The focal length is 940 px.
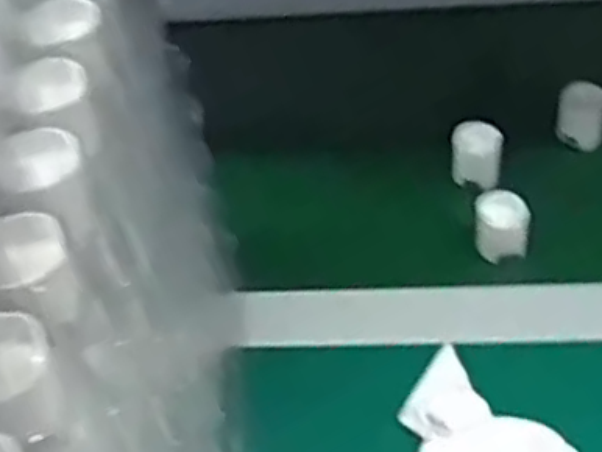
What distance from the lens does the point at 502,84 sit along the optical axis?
85.3cm

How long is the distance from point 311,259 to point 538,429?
0.243 meters

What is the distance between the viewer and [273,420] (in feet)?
1.701

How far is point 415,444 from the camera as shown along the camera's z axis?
51.7 centimetres

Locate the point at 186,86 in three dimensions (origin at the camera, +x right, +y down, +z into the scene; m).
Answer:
(-0.059, -0.072, 0.485)

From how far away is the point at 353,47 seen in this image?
36.35 inches

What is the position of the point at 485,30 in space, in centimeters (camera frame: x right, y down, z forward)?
(16.7, -17.7, 84.2)

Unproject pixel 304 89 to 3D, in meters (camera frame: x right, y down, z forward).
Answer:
(0.004, -0.139, 0.956)

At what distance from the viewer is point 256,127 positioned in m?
0.986

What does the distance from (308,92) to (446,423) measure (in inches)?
20.44

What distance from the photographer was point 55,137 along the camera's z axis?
0.330 meters

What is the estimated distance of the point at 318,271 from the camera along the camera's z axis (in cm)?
69.5

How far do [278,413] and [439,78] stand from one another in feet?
1.524

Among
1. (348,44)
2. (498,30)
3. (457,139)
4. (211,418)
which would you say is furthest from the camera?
(348,44)

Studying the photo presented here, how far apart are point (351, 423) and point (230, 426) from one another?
0.067 m

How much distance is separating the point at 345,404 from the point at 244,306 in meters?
0.091

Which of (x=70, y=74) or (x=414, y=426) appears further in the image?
(x=414, y=426)

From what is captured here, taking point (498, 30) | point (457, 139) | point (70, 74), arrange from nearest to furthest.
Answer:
point (70, 74)
point (457, 139)
point (498, 30)

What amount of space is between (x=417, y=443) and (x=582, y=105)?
0.897ft

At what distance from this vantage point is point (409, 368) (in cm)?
53.6

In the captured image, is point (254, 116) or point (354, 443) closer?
point (354, 443)

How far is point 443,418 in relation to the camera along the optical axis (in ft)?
1.659

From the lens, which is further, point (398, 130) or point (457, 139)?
point (398, 130)
